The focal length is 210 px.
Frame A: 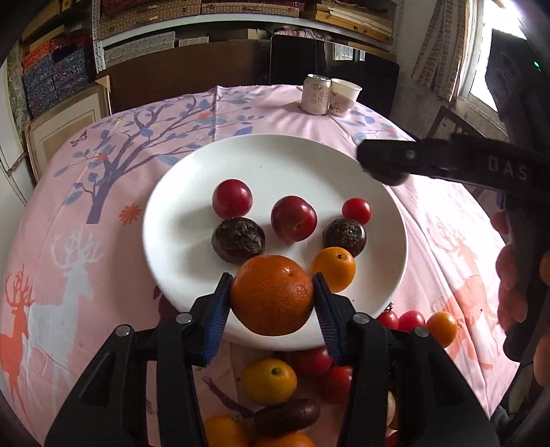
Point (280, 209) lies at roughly 7.0 in from the camera.
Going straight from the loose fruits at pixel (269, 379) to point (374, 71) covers 62.2 in.
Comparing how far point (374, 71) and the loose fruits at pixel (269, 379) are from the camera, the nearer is the loose fruits at pixel (269, 379).
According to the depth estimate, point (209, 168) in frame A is 9.4 in from the camera.
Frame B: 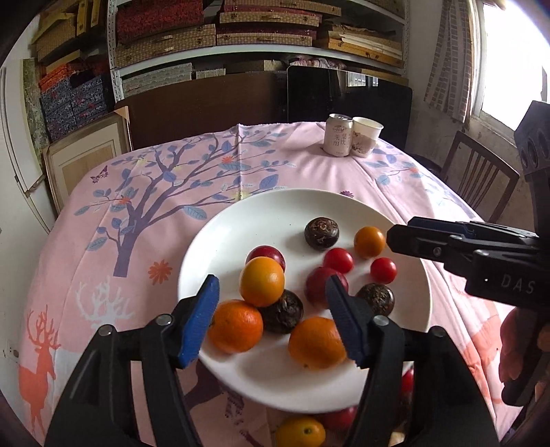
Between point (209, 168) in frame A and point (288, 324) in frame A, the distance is 8.0 in.
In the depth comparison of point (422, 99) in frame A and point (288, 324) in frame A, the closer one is point (288, 324) in frame A.
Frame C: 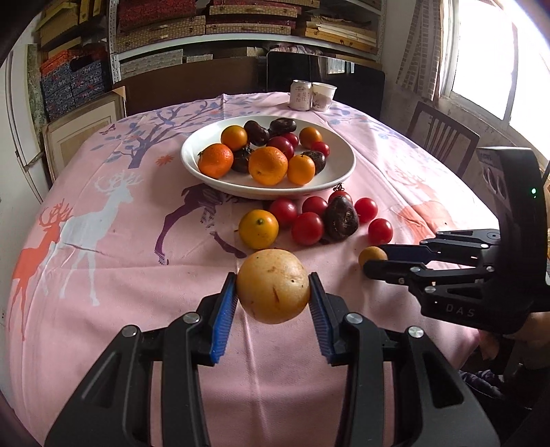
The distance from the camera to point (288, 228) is 8.7 in.
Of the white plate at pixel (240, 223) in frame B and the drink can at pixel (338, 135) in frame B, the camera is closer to the white plate.
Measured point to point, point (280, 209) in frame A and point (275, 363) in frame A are 4.7 in apart.
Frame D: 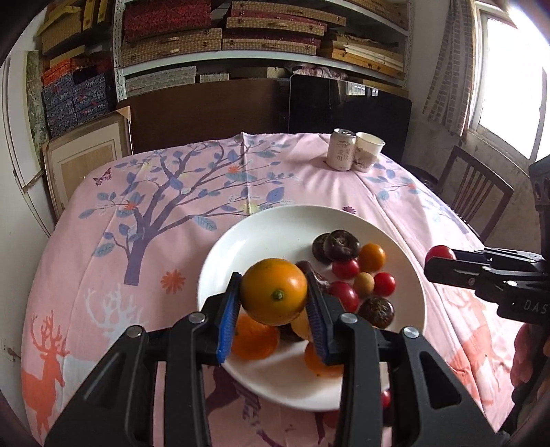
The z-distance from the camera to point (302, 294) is 3.9 in.
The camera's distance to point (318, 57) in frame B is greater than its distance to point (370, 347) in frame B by 36.0 in.
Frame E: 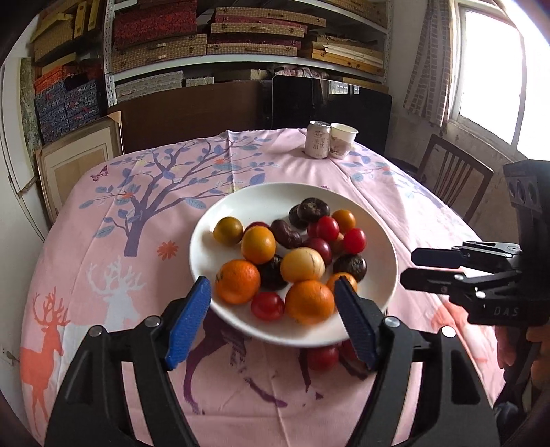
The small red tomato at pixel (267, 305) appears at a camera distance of 7.3 in.
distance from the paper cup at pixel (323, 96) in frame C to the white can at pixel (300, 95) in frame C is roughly 2.7 in
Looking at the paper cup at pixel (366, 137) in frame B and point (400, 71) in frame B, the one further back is point (400, 71) in frame B.
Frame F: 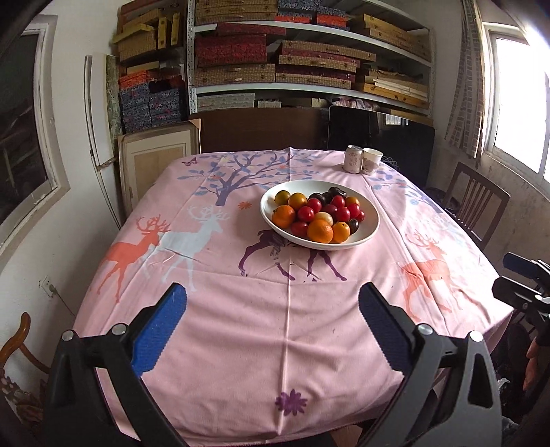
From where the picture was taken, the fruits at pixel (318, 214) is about 15.2 in away.
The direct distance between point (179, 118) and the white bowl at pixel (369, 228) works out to 57.7 in.
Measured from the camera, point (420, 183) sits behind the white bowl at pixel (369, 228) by 41.3 in.
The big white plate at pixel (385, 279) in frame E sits 8.8 in from the camera.
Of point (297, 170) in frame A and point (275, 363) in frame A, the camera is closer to point (275, 363) in frame A.
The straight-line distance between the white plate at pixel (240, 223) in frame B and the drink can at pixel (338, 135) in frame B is 12.3 in.
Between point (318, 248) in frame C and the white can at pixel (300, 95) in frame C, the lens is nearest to point (318, 248) in frame C.
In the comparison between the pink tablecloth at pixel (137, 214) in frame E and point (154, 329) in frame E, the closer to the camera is point (154, 329) in frame E.
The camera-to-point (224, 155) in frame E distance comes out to 19.7 in.
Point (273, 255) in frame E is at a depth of 8.6 in.
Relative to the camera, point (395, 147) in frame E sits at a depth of 55.4 in.
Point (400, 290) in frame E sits 9.3 in from the camera.
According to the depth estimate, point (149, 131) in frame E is 36.9 in from the camera.
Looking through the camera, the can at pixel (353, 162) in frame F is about 26.5 in away.
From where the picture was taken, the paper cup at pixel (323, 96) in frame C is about 20.5 in away.
